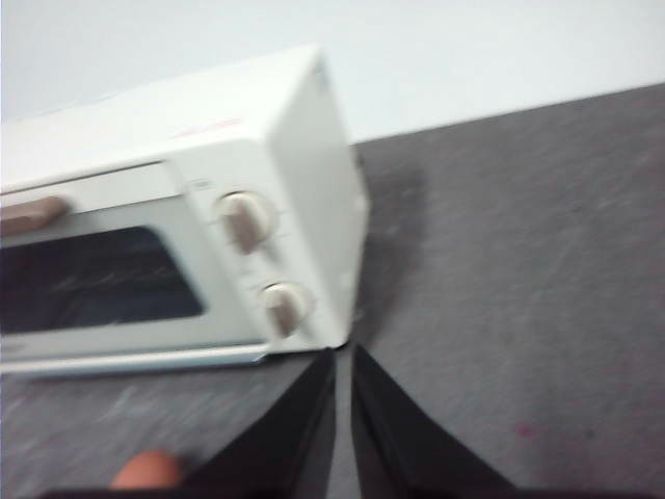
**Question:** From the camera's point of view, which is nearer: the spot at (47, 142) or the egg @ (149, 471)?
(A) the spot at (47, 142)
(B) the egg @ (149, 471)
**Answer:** B

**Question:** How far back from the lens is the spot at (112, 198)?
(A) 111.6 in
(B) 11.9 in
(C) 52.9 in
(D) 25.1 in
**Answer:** B

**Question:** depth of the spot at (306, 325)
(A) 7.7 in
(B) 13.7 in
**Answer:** B

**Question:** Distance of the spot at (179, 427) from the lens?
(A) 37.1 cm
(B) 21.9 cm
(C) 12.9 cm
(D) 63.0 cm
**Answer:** A

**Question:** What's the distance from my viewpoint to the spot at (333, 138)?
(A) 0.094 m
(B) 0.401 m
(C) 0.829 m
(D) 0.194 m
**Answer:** B

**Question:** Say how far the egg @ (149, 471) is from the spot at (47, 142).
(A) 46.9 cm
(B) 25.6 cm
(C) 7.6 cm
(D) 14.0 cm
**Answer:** B

